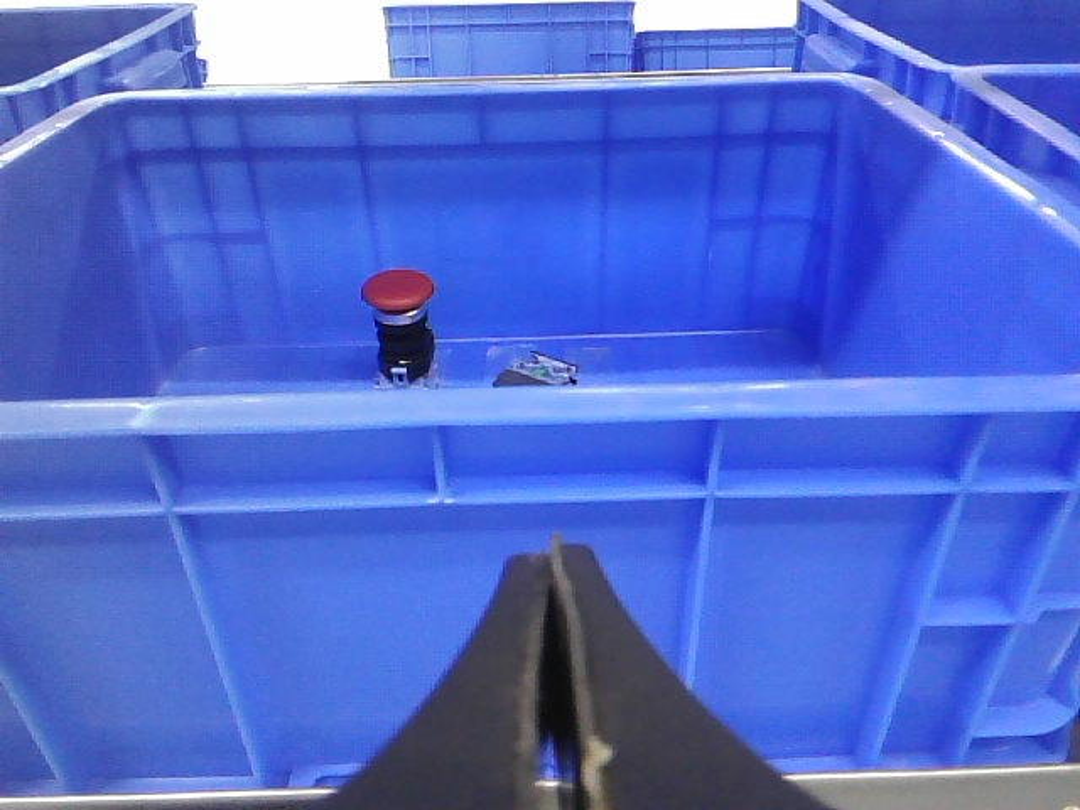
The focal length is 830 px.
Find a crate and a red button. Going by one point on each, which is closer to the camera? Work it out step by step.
Crate: pixel (518, 37), depth: about 148.5 cm
Red button: pixel (392, 291), depth: about 44.4 cm
Comparison: 44.4 < 148.5
Answer: red button
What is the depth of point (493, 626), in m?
0.091
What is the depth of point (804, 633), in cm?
24.7
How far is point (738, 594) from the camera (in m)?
0.236
